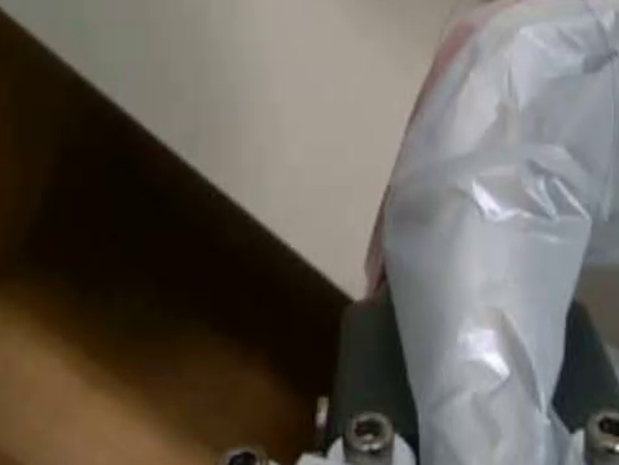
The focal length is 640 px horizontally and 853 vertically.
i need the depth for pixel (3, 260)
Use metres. The depth is 0.498m.
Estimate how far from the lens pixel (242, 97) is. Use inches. 11.8in from the camera.
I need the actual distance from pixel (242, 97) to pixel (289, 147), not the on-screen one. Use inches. Somewhere around 1.0in.
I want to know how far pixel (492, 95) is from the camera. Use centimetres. I'd say 11.1cm.
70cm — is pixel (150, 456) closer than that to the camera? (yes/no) Yes
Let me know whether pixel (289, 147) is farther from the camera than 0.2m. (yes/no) Yes
